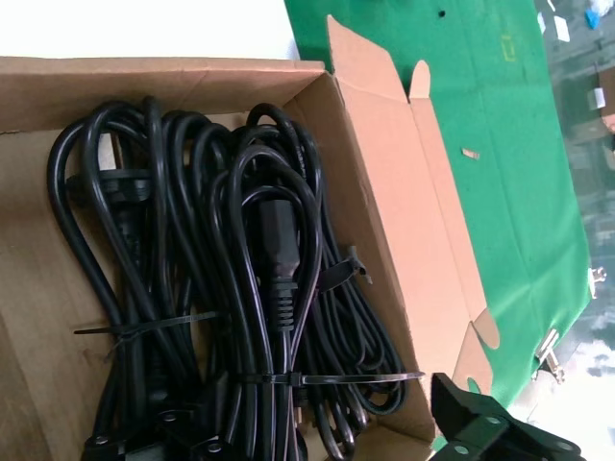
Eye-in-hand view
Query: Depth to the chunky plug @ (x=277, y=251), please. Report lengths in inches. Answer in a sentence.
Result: Looking through the camera, the chunky plug @ (x=277, y=251) is about 6.4 in away.
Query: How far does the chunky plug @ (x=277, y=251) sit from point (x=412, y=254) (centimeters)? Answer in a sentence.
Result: The straight-line distance between point (x=412, y=254) and the chunky plug @ (x=277, y=251) is 16.1 cm.
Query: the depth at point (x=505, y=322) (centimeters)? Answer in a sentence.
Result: Seen from the camera, point (x=505, y=322) lies at a depth of 45.0 cm.
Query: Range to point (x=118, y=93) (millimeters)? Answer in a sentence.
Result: Measured from the camera, point (x=118, y=93) is 161 mm away.
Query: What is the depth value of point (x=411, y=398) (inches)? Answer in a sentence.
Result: From the lens, point (x=411, y=398) is about 9.5 in away.
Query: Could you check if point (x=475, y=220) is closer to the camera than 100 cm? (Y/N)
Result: Y.
